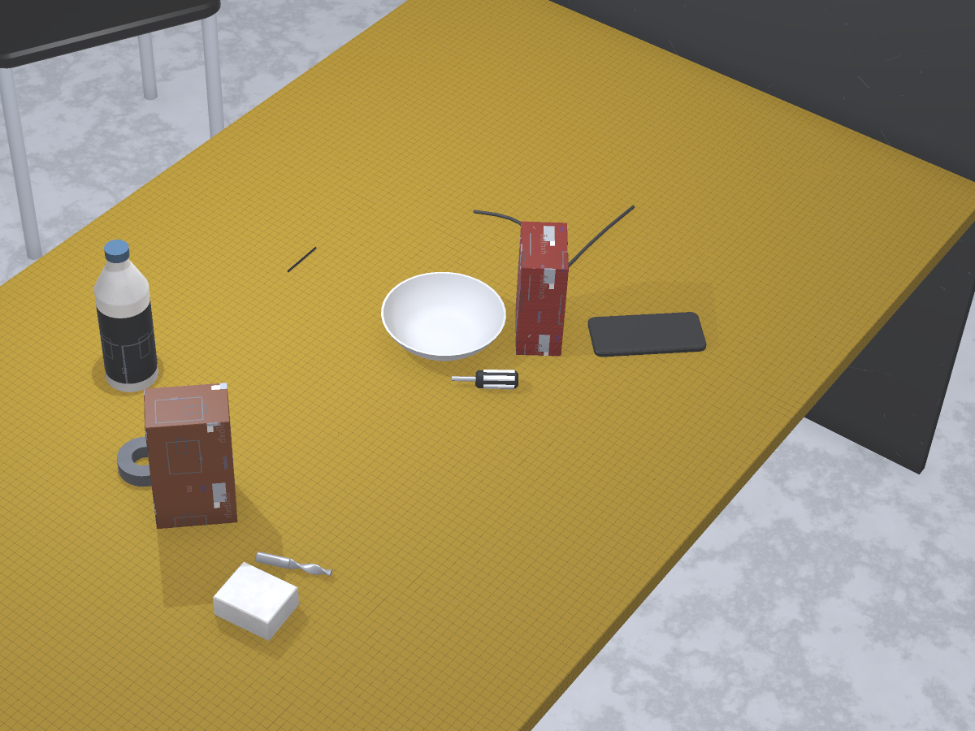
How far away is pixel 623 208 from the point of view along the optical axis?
9.198 feet

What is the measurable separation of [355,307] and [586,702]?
737 millimetres

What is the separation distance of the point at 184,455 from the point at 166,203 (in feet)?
2.095

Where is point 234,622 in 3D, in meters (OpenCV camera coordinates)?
(-0.292, 0.297, 2.219)

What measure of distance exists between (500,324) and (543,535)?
0.346m

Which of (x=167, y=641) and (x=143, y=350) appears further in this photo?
(x=143, y=350)

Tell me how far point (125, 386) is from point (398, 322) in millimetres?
372

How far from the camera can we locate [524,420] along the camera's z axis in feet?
8.139

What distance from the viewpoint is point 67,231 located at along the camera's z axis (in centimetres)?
366.7

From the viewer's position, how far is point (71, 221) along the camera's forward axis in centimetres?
369.0

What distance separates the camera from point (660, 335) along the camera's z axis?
8.514 ft

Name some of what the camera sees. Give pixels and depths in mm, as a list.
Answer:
- bowl [443, 315]: 2614 mm
- bottle [125, 322]: 2406 mm

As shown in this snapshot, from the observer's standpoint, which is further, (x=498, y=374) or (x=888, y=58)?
(x=888, y=58)

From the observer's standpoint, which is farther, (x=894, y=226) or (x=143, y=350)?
(x=894, y=226)

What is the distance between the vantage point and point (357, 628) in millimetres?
2225

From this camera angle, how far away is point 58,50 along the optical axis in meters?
3.330

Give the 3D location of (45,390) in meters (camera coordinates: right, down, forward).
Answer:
(-0.573, 0.032, 2.487)

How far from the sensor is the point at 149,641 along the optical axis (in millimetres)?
2200
